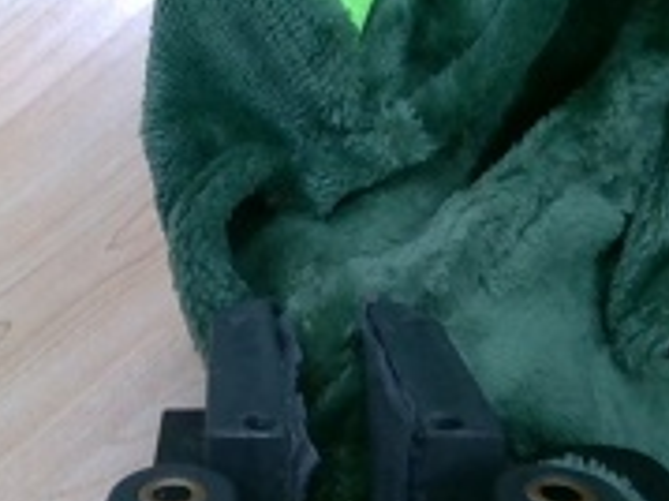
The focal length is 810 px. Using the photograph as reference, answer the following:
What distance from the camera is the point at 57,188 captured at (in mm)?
254

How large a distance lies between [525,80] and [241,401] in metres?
0.09

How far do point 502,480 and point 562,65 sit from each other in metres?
0.10

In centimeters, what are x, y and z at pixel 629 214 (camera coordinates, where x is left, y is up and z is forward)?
(-4.8, 0.5, 14.2)

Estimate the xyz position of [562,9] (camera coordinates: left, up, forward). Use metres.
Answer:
(-0.034, 0.037, 0.134)

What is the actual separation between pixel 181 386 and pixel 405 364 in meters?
0.14

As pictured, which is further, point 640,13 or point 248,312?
point 640,13

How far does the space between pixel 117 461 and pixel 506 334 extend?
13.1 cm

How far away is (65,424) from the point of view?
21.4 cm

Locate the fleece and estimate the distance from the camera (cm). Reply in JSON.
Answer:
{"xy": [491, 226], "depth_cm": 12.5}

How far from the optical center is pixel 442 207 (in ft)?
0.44

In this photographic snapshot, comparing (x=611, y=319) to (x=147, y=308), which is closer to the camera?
(x=611, y=319)

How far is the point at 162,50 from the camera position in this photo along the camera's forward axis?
134mm

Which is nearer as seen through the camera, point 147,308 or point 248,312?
point 248,312

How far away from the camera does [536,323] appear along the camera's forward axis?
0.12m

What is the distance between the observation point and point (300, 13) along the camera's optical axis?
125mm

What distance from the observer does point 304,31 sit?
126 millimetres

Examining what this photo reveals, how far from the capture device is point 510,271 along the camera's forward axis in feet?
0.40
